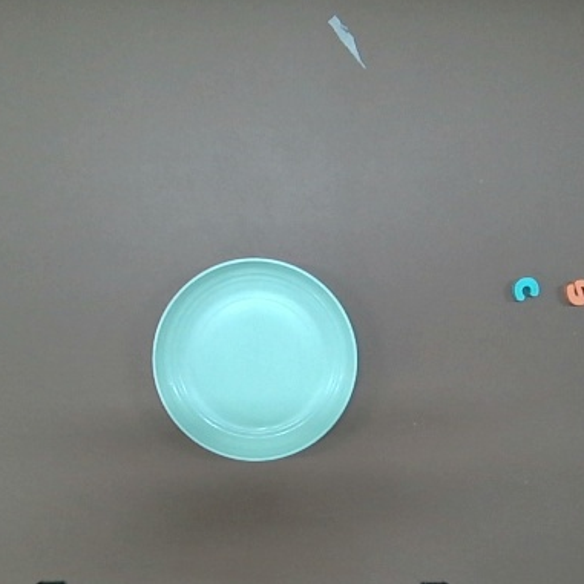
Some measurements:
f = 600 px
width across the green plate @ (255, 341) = 8 inches
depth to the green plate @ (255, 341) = 23 inches
